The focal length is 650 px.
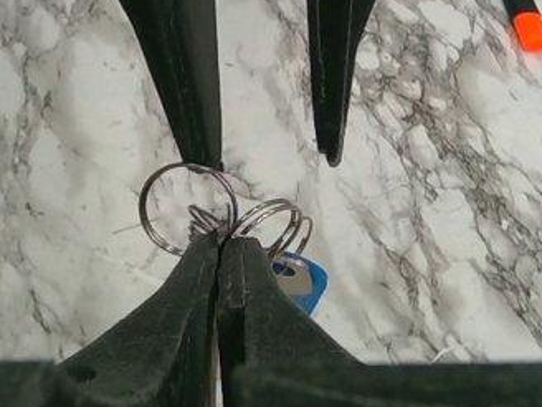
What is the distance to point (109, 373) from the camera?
0.074 m

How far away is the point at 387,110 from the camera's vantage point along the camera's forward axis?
0.517 metres

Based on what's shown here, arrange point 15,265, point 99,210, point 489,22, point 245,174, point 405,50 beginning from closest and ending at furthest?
point 15,265 < point 99,210 < point 245,174 < point 405,50 < point 489,22

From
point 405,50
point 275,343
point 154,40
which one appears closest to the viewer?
point 275,343

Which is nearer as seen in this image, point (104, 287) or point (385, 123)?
point (104, 287)

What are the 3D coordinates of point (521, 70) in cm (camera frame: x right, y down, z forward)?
(21.9, -11.6, 56.6)

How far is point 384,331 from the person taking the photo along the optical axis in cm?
42.9

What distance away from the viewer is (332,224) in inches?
18.08

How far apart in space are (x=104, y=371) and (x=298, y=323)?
0.097ft

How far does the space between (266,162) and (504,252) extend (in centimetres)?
18.3

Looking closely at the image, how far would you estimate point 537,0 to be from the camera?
0.615 metres

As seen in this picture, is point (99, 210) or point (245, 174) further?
point (245, 174)

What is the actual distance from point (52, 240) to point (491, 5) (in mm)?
444

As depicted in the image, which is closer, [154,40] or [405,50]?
[154,40]

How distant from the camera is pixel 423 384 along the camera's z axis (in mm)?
35

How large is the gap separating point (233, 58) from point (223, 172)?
0.107m

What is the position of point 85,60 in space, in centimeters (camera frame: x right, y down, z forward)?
(-14.1, -10.9, 48.5)

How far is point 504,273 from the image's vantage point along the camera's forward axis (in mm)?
467

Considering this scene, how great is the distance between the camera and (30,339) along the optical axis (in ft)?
1.260

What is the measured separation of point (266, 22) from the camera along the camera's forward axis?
538 mm

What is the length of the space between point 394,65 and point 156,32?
43.3cm

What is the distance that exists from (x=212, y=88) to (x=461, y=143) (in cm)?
39.2

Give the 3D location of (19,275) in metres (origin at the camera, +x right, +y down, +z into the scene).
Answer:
(-0.156, 0.044, 0.400)
